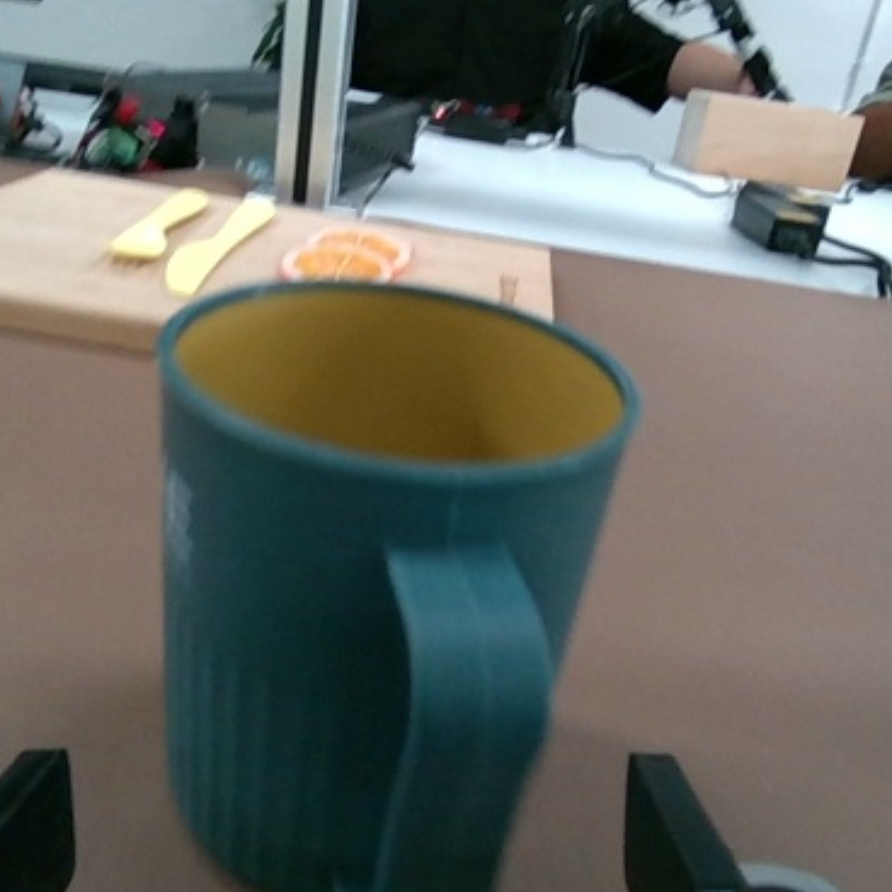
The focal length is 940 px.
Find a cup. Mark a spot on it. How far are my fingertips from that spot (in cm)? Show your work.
Where the fingertips would meet: at (348, 806), depth ~ 16.4 cm
Cup: at (328, 587), depth ~ 13.5 cm
Ahead = object depth - fingertip depth = 13.5 - 16.4 = -2.9 cm
Right of the fingertips ~ -0.1 cm
Down from the fingertips ~ -4.3 cm
Straight-line distance = sqrt(ahead**2 + right**2 + down**2) = sqrt((-2.9)**2 + (-0.1)**2 + (-4.3)**2) = 5.2 cm
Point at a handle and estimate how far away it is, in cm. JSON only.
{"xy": [456, 769], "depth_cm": 12.4}
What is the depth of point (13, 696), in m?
0.21
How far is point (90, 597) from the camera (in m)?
0.24
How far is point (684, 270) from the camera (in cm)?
66.8
